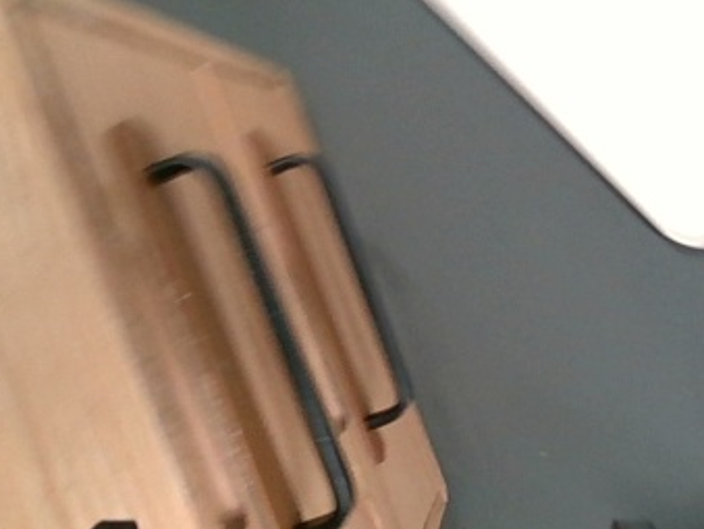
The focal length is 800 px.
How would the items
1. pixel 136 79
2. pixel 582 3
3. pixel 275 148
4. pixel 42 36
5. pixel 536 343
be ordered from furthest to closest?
1. pixel 536 343
2. pixel 582 3
3. pixel 275 148
4. pixel 136 79
5. pixel 42 36

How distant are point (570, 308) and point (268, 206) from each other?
0.800 ft

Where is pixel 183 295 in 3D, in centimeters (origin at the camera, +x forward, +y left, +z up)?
(32.4, 6.6, -1.2)

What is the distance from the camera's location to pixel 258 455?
33.2 cm

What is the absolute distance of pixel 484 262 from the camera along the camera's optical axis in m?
0.58

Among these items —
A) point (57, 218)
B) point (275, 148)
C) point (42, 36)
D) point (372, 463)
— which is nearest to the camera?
point (57, 218)

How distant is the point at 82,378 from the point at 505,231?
0.36 metres

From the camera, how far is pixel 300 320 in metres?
0.44

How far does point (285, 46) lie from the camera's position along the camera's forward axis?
59.9 centimetres

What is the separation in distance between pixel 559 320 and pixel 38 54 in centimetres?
40.2

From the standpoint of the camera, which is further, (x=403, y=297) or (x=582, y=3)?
(x=403, y=297)

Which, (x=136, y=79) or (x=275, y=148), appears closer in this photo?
(x=136, y=79)

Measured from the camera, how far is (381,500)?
45.9 centimetres

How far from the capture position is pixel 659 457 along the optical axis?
0.57 metres

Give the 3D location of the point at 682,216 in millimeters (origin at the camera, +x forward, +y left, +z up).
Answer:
(544, -232, 34)

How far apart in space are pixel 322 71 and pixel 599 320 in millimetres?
273

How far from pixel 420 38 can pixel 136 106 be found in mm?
283

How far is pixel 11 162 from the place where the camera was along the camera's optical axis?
0.927ft

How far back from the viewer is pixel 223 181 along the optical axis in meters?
0.33

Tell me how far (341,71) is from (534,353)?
0.827ft

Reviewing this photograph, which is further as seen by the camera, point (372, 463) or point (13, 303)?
point (372, 463)

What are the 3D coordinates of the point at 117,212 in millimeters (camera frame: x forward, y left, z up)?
(301, 85, 19)

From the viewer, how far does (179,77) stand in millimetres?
405
